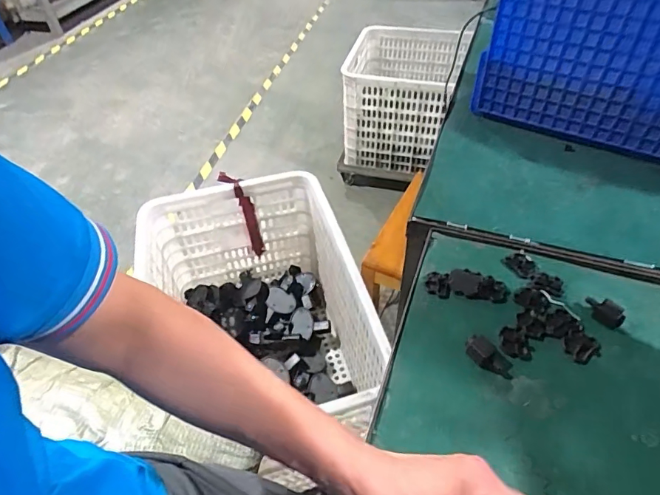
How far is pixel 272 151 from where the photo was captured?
2.038 m

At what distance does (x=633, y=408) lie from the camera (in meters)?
0.391

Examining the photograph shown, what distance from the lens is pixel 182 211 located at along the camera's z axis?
42.53 inches

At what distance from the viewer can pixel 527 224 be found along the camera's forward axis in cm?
56.0

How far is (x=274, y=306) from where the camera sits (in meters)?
1.191

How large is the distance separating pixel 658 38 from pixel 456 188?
0.278 metres

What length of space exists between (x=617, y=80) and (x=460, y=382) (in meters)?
0.452

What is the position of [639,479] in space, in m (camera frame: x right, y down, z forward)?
(0.241, 0.181, 0.354)

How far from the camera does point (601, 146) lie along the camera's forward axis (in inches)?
25.39

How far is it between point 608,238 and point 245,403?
45.9 cm

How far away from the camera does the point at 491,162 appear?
25.87 inches

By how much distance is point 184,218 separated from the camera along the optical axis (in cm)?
109.0

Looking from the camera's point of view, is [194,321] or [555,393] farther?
[555,393]

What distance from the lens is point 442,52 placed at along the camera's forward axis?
165.0 centimetres

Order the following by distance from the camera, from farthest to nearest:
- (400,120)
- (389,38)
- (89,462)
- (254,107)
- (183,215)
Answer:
(254,107), (389,38), (400,120), (183,215), (89,462)

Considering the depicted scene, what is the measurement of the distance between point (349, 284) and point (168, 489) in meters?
0.548

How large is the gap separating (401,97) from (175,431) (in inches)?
48.43

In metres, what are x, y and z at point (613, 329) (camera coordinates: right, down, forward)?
(0.276, 0.080, 0.444)

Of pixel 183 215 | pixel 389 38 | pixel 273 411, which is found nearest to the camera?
pixel 273 411

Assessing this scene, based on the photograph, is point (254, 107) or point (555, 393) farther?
point (254, 107)

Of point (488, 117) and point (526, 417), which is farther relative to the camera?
point (488, 117)

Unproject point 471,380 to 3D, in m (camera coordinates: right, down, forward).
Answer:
(0.130, 0.123, 0.414)

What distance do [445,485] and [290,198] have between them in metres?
0.934
